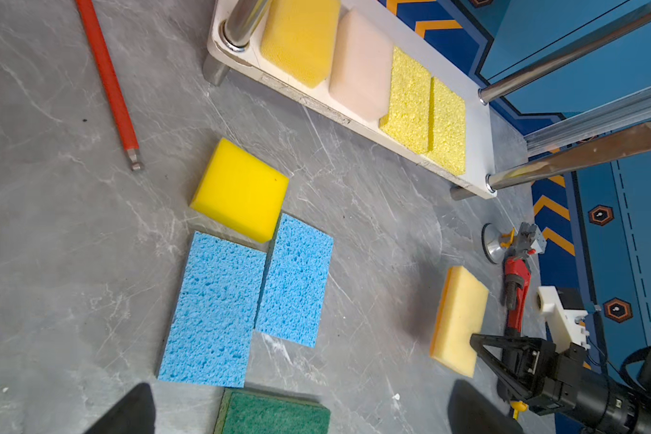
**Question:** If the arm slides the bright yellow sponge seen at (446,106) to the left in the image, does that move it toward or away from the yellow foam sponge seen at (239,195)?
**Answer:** toward

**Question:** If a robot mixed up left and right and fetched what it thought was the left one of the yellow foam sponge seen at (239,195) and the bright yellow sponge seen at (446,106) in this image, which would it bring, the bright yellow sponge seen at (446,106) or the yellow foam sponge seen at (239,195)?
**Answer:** the bright yellow sponge

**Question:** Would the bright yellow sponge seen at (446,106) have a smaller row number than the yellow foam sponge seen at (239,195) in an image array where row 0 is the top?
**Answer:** yes

